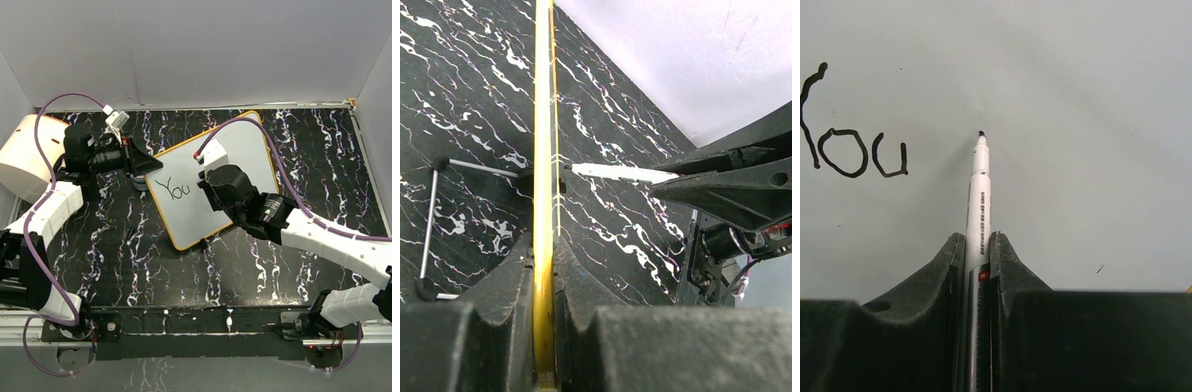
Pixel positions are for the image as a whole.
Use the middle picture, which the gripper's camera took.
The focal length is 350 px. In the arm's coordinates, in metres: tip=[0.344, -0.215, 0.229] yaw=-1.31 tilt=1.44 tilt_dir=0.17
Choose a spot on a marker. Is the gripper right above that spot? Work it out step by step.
Marker: pixel (618, 173)
Where the gripper would land: (404, 325)
Gap right in the image ≈ 0.075 m
Gap up in the image ≈ 0.077 m
Image right, in the arm's axes = (cos(yaw), sin(yaw)) = (cos(-1.31), sin(-1.31)) = (0.258, -0.966)
Image up, in the arm's axes = (-sin(yaw), cos(yaw)) = (0.966, 0.258)
Move = gap right · image right + gap up · image up = 0.075 · (0.258, -0.966) + 0.077 · (0.966, 0.258) = (0.094, -0.053) m
Target = tip + move = (0.344, -0.215) + (0.094, -0.053) = (0.438, -0.268) m
Distance to move = √(0.094² + (-0.053)²) = 0.108 m
Lined up (within 0.02 m)? 0.108 ≥ 0.02, so no
